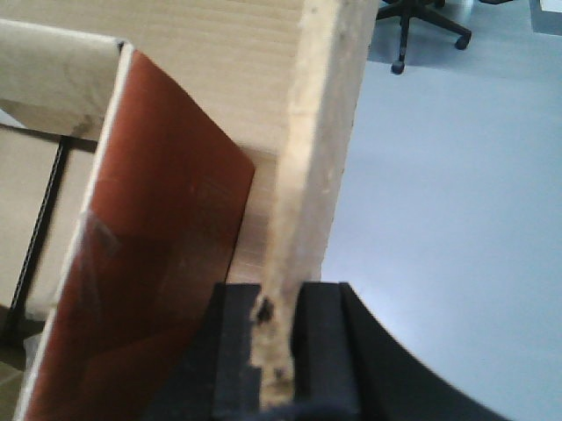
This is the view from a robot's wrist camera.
Input: What is the distance between the camera and the surface at column 356, row 346 (mm)? Roughly is fine. Answer in a sentence.
Output: The surface at column 356, row 346 sits 83 mm from the camera.
Input: need distance the surface at column 262, row 85 to the surface at column 127, row 54
Answer in mm. Roughly is fine. Answer in a sentence.
Output: The actual distance between the surface at column 262, row 85 and the surface at column 127, row 54 is close to 127 mm.
Input: Checking: how far is the surface at column 262, row 85 from my camera right now (mm)? Roughly is fine. Answer in a sentence.
Output: From the lens, the surface at column 262, row 85 is about 287 mm away.
Input: Distance of the surface at column 127, row 54 from the lens (mm)? Roughly is fine. Answer in a sentence.
Output: Looking through the camera, the surface at column 127, row 54 is about 171 mm away.
Input: Report the depth value at the surface at column 237, row 146. Answer in mm. Roughly is fine. Answer in a sentence.
Output: Seen from the camera, the surface at column 237, row 146 lies at a depth of 268 mm.
Input: From this vantage point, how far off is the surface at column 150, row 98 (mm)? Roughly is fine. Answer in a sentence.
Output: The distance between the lens and the surface at column 150, row 98 is 179 mm.
Input: What's the depth of the surface at column 196, row 125 in this frame (mm)? Roughly is fine. Answer in a sentence.
Output: The distance from the camera to the surface at column 196, row 125 is 222 mm.
Input: Camera-to-surface at column 68, row 71 range (mm)? Roughly is fine. Answer in a sentence.
Output: The surface at column 68, row 71 has a depth from the camera of 208 mm.
